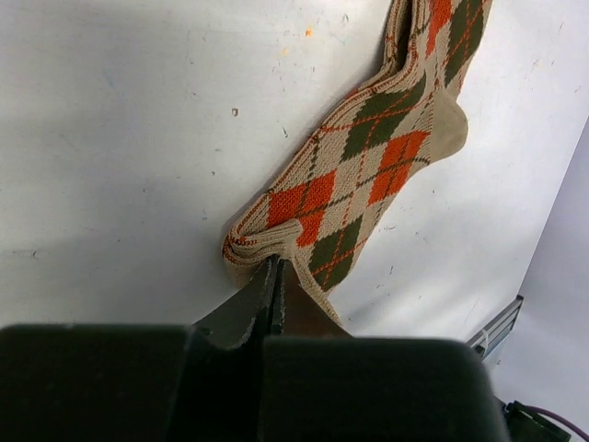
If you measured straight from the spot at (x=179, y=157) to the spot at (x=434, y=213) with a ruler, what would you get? About 8.2 inches
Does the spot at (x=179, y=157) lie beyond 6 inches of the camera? No
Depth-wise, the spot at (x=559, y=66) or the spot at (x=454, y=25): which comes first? The spot at (x=454, y=25)
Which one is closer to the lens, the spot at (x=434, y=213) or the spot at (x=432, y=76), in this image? The spot at (x=432, y=76)
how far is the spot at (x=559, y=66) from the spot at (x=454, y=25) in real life About 9.3 inches
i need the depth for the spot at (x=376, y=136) About 6.9 inches
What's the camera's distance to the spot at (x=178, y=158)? About 4.7 inches
